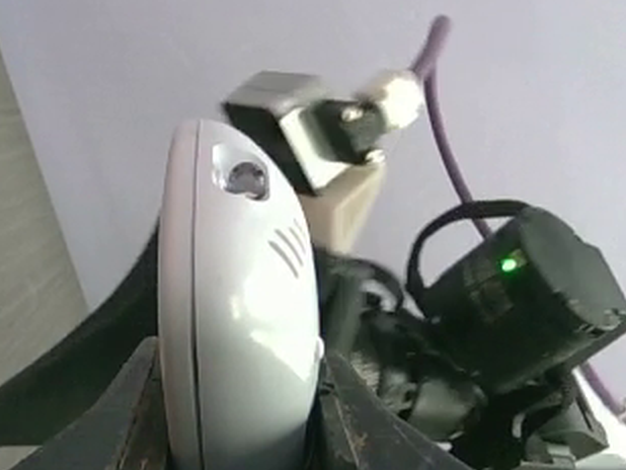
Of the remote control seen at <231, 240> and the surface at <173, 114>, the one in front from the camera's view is the remote control seen at <231, 240>.
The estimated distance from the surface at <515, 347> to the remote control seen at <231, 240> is 9.3 inches.
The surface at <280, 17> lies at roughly 29.9 inches from the camera.
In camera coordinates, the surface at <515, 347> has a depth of 12.1 inches.
